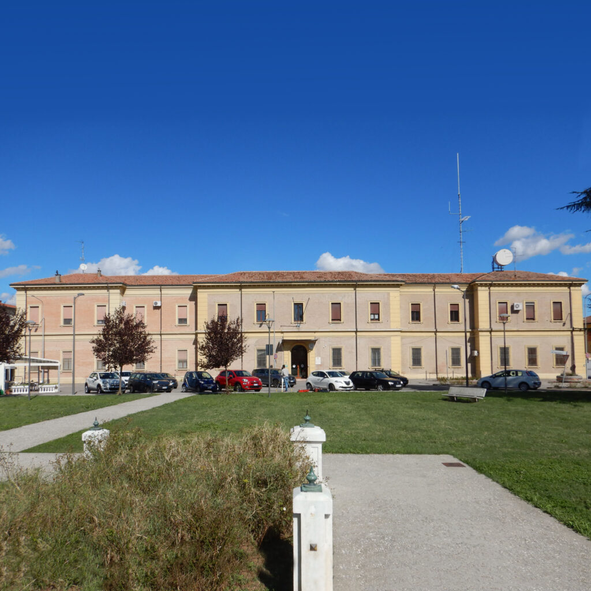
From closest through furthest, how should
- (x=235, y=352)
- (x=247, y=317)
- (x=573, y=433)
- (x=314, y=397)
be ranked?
(x=573, y=433)
(x=314, y=397)
(x=235, y=352)
(x=247, y=317)

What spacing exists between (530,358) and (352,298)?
15.7 meters

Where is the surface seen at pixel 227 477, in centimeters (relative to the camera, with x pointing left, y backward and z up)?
(74, -545, -196)

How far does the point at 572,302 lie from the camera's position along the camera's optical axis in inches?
1688

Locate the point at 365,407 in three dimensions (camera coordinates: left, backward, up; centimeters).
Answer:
(-262, -1892, -420)

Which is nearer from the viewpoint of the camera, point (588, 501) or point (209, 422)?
point (588, 501)

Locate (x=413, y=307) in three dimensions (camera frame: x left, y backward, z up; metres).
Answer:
(-10.24, -43.91, -1.08)

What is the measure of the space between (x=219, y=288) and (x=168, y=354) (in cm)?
704

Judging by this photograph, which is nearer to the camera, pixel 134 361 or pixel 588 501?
pixel 588 501

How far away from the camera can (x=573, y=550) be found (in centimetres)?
508

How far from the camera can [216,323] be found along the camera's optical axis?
102 feet

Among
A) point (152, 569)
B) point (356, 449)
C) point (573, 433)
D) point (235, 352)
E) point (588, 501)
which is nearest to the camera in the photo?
point (152, 569)

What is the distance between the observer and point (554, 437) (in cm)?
1202

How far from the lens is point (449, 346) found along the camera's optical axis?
43.3 m

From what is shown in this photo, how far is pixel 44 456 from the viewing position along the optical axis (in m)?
9.79

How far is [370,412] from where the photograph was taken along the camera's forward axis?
17.2m

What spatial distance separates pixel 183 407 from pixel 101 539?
15014mm

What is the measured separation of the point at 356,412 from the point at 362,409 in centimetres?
100

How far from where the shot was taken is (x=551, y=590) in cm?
423

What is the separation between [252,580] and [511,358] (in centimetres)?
4202

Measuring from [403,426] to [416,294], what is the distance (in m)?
31.2

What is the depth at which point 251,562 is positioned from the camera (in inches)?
191

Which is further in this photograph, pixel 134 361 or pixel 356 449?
pixel 134 361
